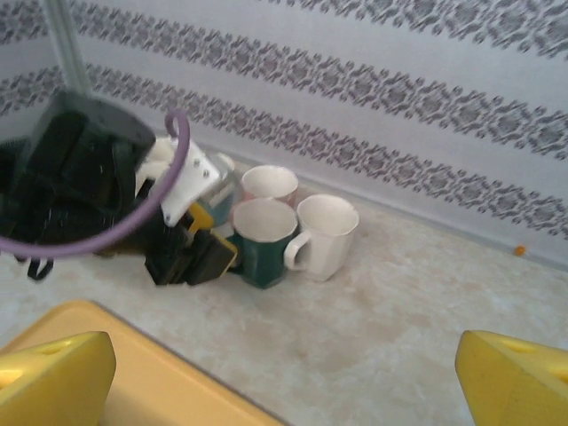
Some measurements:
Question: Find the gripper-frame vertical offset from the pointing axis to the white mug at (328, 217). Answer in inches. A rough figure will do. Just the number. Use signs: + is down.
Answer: 6

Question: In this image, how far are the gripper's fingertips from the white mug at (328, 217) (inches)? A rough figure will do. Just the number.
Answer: 16

